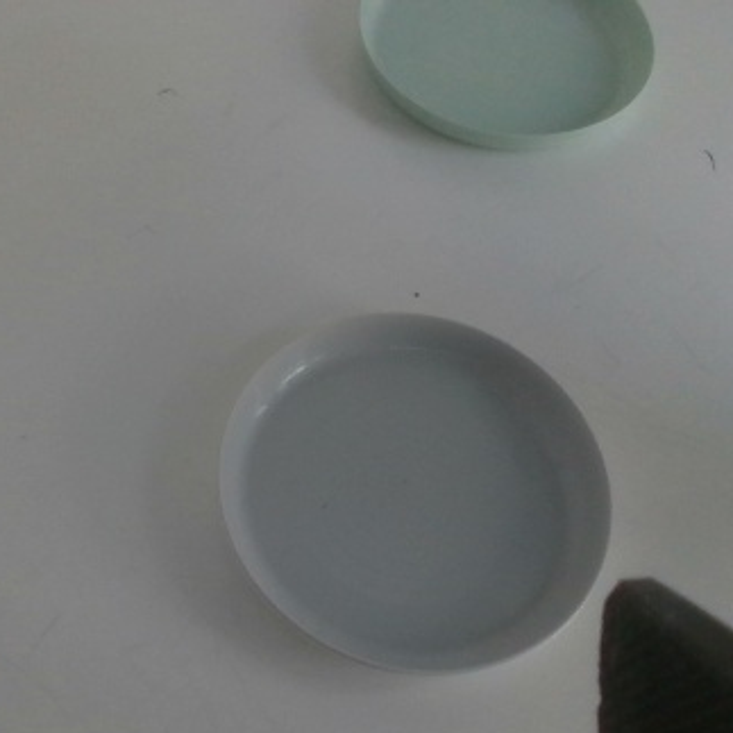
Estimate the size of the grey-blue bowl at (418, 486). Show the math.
True size ≈ 18.3 cm
Opposite edges: (221, 493), (609, 493)
Size in pixels = 609 − 221 = 388 px
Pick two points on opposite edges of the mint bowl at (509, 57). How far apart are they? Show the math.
True size ≈ 17.9 cm
Opposite edges: (373, 74), (650, 74)
Size in pixels = 650 − 373 = 277 px
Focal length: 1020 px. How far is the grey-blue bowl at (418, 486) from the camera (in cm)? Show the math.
Depth = focal length × true size ÷ size in pixels = 1020 × 18.3 ÷ 388 = 48.1 cm
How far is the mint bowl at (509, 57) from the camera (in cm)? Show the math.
Depth = focal length × true size ÷ size in pixels = 1020 × 17.9 ÷ 277 = 65.9 cm
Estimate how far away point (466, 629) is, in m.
0.464
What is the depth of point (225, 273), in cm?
58.2
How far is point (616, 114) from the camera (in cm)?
64.4
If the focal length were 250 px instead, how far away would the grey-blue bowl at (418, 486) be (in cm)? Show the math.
Depth = focal length × true size ÷ size in pixels = 250 × 18.3 ÷ 388 = 11.8 cm
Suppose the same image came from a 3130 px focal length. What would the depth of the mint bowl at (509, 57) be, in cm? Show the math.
Depth = focal length × true size ÷ size in pixels = 3130 × 17.9 ÷ 277 = 202.3 cm
